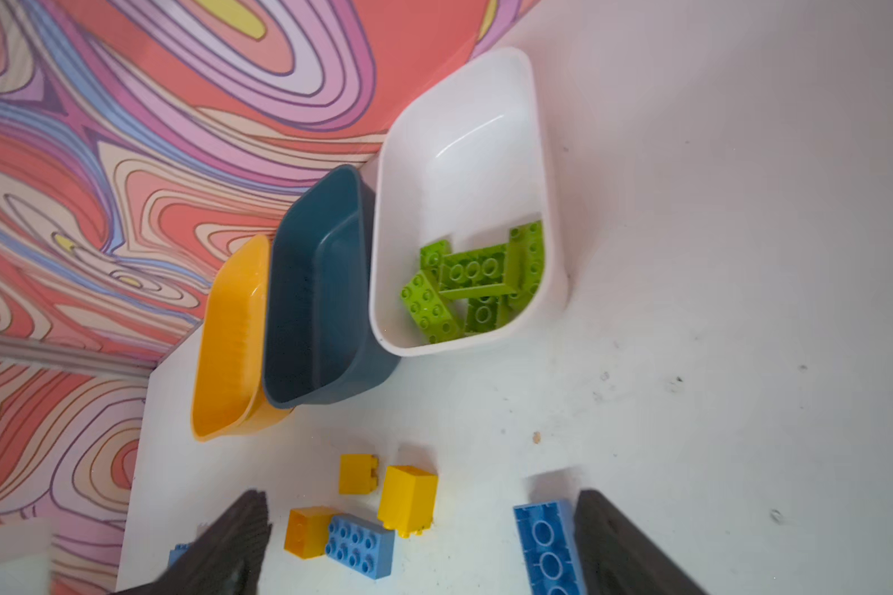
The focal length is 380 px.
Listing them left to right as the camera sees them, which should I name first, the blue lego at (544,522) or the blue brick at (361,543)?

the blue brick

Pushing the blue lego at (544,522) over toward the blue brick at (361,543): left or right, camera view?

left

In top-left-origin pixel coordinates, is the y of the green brick at (477,272) minus the y of the blue brick at (361,543) negative or positive?

negative

